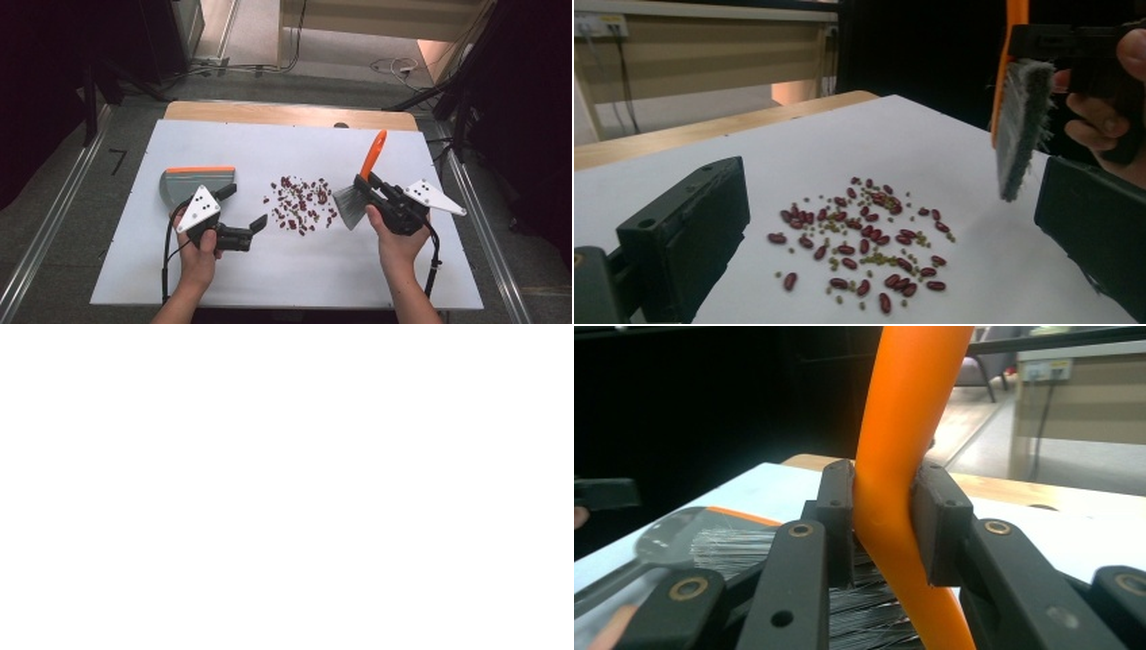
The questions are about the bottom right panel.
Of the handle at <905, 462> and the surface at <1098, 440>, the one with the larger depth is the surface at <1098, 440>.
Looking through the camera, the surface at <1137, 565> is about 0.3 m away.
From the viewpoint of this photo, the surface at <820, 401> is 1.4 m away.
The distance from the camera to the surface at <867, 459> is 0.1 m.
From the viewpoint of this photo, the surface at <794, 393> is 1.3 m away.
The distance separating the handle at <905, 462> and the surface at <1137, 565> is roughly 0.3 m.
The camera sees the surface at <1107, 487> at a depth of 1.3 m.
